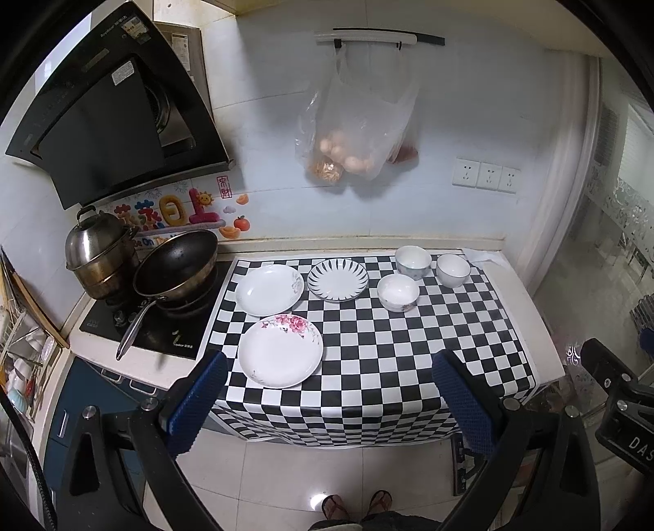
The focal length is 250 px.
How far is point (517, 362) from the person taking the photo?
47.3 cm

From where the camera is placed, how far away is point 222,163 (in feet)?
1.89

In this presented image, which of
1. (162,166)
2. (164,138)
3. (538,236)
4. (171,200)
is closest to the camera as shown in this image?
(162,166)

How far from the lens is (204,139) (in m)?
0.51

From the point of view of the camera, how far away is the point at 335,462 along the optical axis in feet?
3.03

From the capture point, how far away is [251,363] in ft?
1.77

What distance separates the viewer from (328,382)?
506mm

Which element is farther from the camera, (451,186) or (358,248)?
(358,248)

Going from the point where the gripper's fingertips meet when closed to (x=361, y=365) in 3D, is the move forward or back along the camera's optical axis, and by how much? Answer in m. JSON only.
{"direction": "forward", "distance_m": 0.401}

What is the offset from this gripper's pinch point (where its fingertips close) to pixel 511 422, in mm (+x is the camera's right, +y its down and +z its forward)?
(61, 14, -75)

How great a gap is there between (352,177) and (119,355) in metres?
0.76

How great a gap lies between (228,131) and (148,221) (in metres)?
0.53

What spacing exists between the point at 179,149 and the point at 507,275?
109.9 cm

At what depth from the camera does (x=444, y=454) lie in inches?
34.74

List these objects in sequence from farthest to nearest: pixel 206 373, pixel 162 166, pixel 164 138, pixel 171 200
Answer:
1. pixel 171 200
2. pixel 164 138
3. pixel 162 166
4. pixel 206 373

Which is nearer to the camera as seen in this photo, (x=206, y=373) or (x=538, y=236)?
(x=206, y=373)

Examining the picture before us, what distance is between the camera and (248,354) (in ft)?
1.83

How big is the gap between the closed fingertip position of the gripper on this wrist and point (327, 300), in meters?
0.56

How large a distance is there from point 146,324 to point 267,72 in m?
0.81

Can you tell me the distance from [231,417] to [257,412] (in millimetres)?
124

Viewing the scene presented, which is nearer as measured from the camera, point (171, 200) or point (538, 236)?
point (538, 236)

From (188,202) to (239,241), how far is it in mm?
240

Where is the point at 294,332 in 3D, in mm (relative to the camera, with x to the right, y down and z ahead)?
(-84, 140, 607)

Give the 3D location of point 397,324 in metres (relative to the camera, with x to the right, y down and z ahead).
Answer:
(0.175, 0.123, 0.608)

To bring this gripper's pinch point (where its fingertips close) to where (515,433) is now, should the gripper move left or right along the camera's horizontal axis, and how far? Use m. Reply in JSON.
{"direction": "right", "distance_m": 0.059}

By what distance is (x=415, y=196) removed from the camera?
0.71m

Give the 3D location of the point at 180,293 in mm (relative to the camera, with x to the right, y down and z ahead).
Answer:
(-383, 44, 570)
